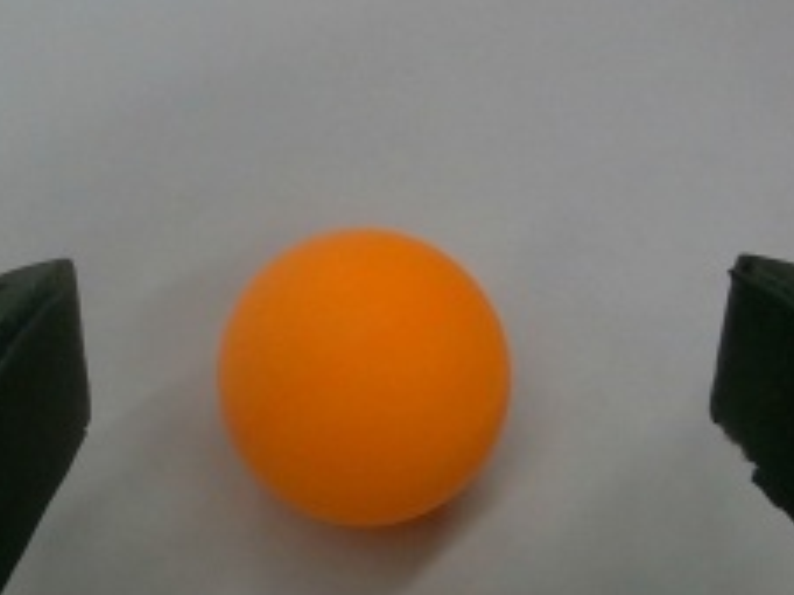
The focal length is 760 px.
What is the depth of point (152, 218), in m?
0.141
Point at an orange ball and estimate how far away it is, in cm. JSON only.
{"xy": [365, 362], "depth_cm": 9.1}
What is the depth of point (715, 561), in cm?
11.9
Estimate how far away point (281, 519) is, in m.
0.114
